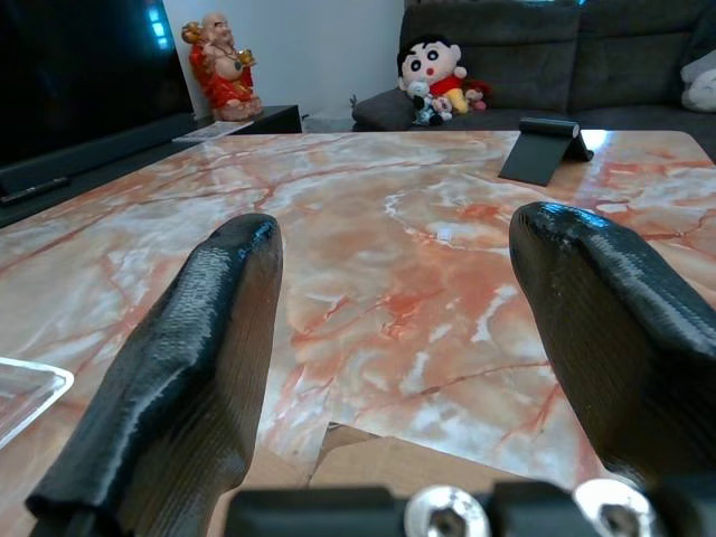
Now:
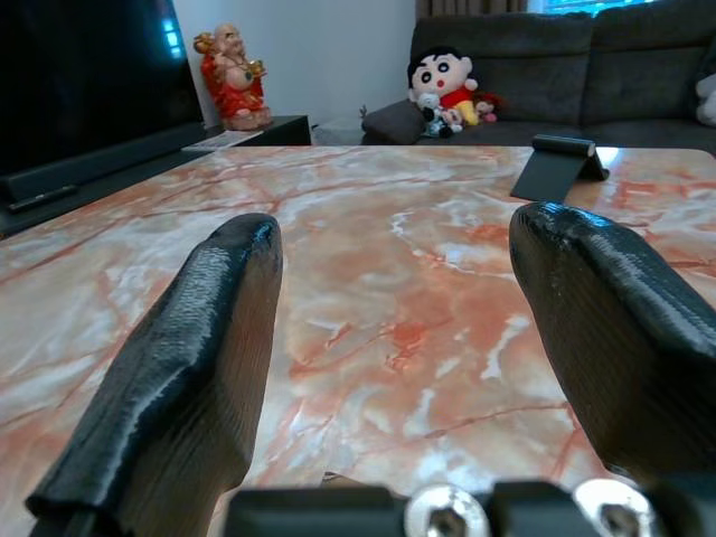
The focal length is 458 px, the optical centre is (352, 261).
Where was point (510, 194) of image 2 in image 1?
[498, 175]
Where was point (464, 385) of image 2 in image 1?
[456, 348]
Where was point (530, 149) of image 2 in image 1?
[518, 132]
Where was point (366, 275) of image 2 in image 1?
[361, 253]
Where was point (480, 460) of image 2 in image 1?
[471, 411]
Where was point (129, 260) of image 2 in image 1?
[130, 244]
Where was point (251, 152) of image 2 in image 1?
[243, 141]
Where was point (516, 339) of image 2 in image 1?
[504, 306]
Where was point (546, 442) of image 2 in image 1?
[531, 394]
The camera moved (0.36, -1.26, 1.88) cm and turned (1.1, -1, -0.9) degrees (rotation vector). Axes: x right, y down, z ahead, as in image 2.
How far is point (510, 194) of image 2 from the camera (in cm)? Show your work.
In image 1: (498, 175)
Lens distortion: small
Without the rotation = (498, 175) rotated by (-1.1, 1, 0.9) degrees = (508, 186)
Parallax in y = 186 - 194 = -8 px, too small to triangulate
Depth by eye ≈ 55.3 cm
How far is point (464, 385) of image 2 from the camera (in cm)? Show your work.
In image 1: (456, 348)
Lens distortion: small
Without the rotation = (456, 348) rotated by (-1.1, 1, 0.9) degrees = (463, 359)
Parallax in y = 359 - 385 = -26 px
Pixels from centre = 359 - 261 = 98 px
Depth = (focal length · move down - pixels from centre · move ahead) / parallax = (458 · (-1.26) - 98 · 1.88) / (-26) = (-577.08 - 184.24) / (-26) = -761.32 / (-26) = 29.3 cm
